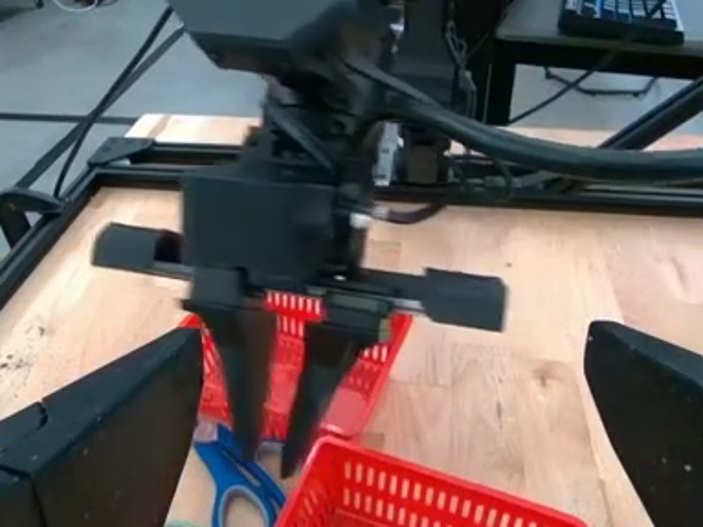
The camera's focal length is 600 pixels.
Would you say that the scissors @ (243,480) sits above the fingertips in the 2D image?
no
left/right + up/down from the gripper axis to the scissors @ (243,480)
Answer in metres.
left by 0.071, down by 0.223
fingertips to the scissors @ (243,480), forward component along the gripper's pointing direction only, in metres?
0.211
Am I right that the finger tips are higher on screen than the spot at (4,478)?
yes
